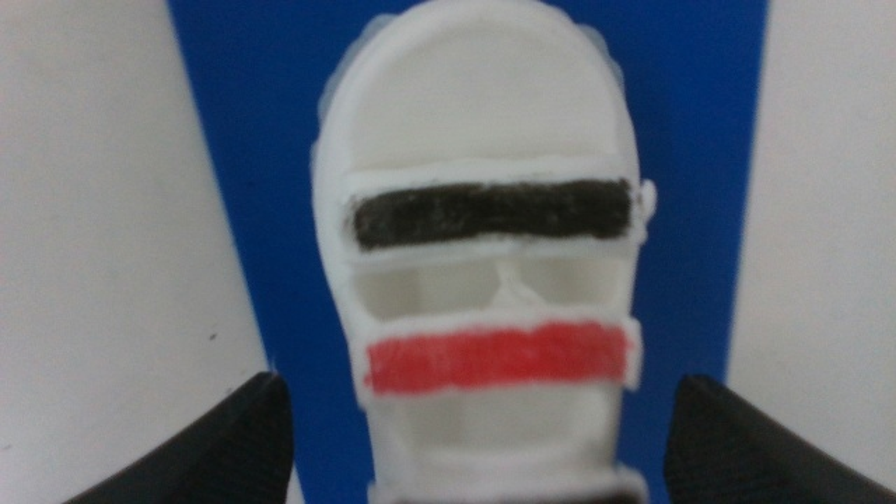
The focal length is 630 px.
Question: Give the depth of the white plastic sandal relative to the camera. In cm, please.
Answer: Approximately 10.2 cm.

